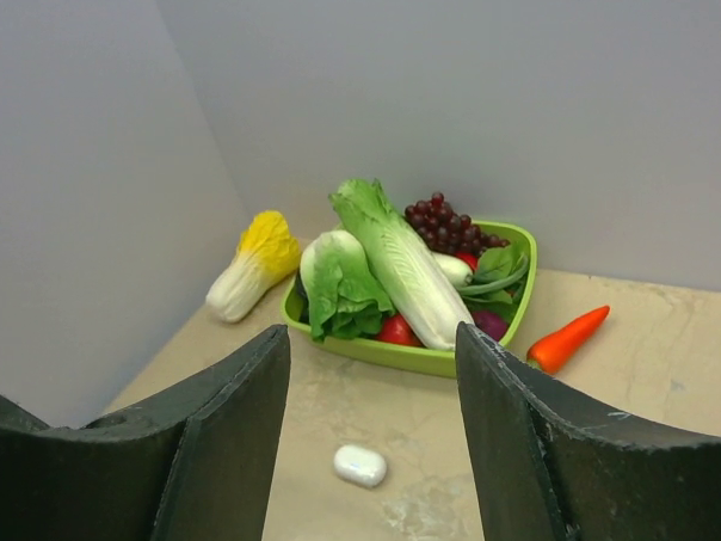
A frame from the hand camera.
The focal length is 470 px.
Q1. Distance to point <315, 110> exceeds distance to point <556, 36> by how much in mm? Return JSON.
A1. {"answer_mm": 228}

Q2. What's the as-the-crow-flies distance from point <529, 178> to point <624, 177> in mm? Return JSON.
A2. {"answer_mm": 124}

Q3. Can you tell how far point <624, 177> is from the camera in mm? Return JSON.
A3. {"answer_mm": 602}

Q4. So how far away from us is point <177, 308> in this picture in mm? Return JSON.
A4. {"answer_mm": 888}

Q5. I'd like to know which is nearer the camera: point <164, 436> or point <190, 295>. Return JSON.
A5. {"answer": "point <164, 436>"}

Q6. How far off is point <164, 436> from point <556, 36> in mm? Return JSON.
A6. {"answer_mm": 612}

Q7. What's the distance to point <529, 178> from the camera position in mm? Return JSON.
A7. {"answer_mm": 670}

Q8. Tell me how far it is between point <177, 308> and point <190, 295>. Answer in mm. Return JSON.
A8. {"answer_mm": 38}

